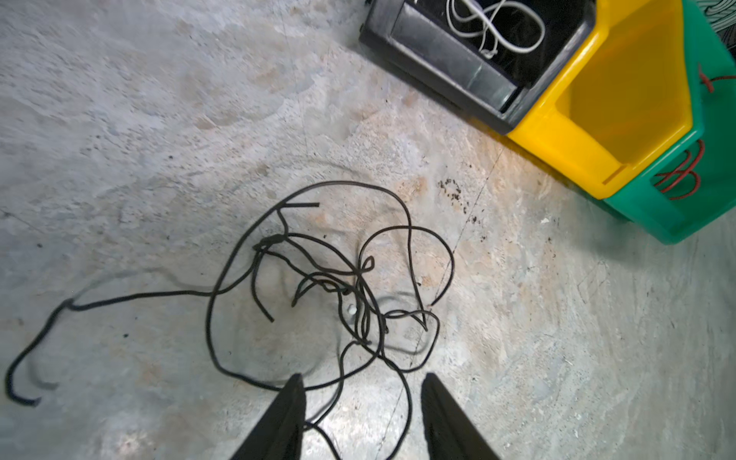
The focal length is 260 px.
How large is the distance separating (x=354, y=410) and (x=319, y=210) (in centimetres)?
10.8

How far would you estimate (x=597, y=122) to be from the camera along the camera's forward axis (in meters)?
0.24

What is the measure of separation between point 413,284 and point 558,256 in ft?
0.52

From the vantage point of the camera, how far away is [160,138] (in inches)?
4.93

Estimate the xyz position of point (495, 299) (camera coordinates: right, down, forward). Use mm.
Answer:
(102, 45, 198)

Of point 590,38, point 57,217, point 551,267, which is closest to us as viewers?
point 57,217

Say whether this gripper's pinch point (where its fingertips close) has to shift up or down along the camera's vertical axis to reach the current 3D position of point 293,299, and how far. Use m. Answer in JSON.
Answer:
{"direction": "up", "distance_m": 0.019}

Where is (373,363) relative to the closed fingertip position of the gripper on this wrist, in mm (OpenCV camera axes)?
(7, 19, 60)

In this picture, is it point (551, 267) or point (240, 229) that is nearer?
point (240, 229)

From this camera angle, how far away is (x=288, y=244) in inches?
5.64

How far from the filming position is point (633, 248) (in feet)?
0.95

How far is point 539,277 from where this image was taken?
222 mm

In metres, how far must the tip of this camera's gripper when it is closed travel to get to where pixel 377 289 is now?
0.07

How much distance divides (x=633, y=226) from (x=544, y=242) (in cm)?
16.4

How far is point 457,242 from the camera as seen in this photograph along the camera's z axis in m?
0.19

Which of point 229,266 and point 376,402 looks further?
point 376,402

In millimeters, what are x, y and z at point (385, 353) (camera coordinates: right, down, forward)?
(14, 66, 157)

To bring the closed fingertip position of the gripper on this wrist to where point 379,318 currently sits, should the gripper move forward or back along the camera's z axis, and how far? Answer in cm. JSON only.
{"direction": "forward", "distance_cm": 6.3}

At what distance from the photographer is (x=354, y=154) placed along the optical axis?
166 mm

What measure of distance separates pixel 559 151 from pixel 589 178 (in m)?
0.04

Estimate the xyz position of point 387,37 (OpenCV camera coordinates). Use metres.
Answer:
(0.014, -0.105, 0.146)

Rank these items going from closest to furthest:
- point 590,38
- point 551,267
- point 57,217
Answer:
point 57,217, point 590,38, point 551,267

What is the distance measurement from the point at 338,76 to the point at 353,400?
186 mm

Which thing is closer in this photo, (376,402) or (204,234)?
(204,234)

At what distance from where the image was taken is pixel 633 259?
0.941 ft

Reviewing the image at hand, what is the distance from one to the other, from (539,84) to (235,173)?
0.19 m

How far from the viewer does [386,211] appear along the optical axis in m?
0.17
